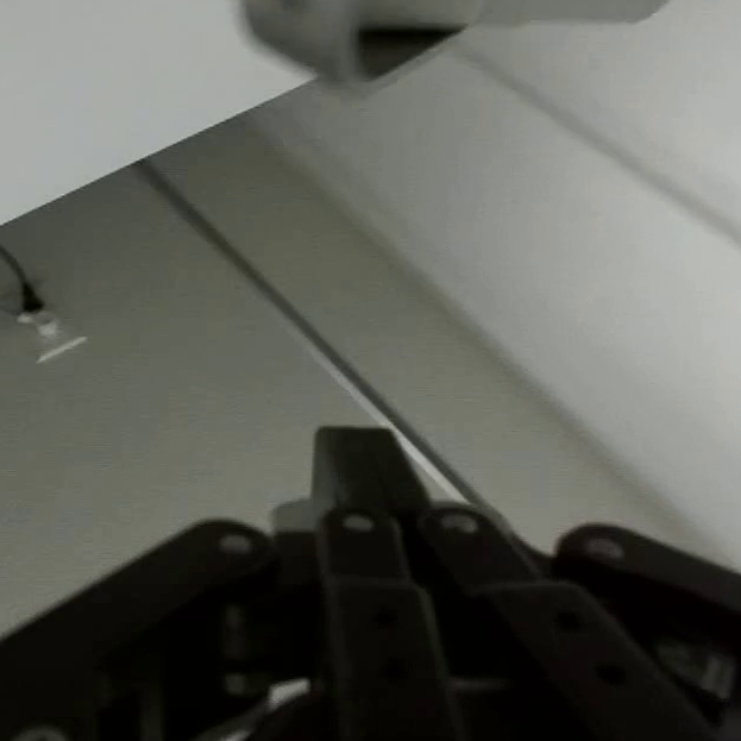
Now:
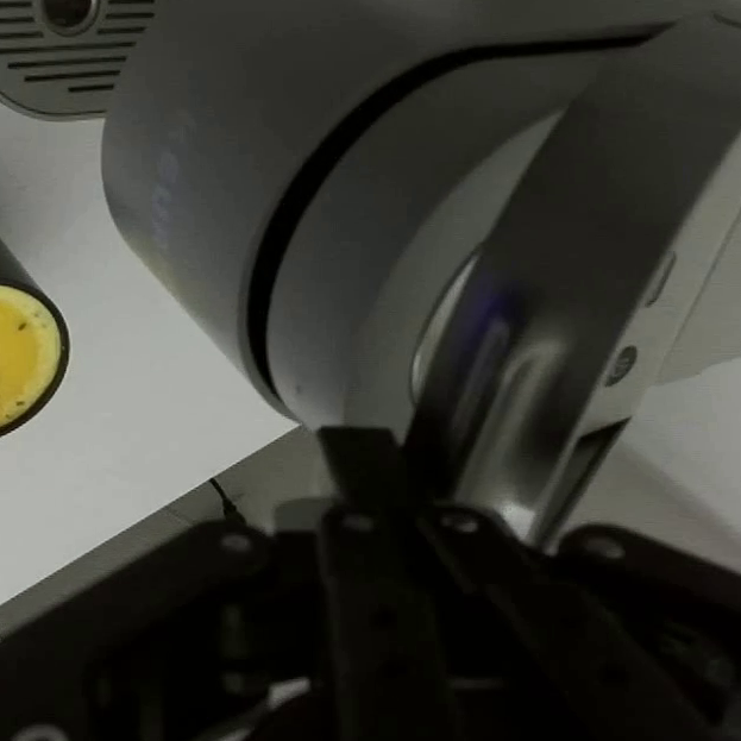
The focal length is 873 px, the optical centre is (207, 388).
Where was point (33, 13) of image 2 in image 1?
out of view
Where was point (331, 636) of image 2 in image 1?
on the gripper
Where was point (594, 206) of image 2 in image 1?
out of view
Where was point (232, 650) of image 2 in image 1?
on the gripper
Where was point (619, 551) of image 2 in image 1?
on the gripper
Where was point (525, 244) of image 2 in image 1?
out of view
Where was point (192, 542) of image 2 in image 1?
on the gripper
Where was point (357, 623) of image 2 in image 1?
on the gripper
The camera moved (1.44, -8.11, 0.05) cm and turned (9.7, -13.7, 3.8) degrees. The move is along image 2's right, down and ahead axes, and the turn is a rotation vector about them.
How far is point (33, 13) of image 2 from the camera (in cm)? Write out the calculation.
In image 1: out of view, so can't triangulate
Depth ≈ 39.0 cm
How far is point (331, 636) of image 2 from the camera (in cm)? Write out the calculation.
In image 1: it moves with the camera, so can't triangulate
Depth ≈ 9.5 cm
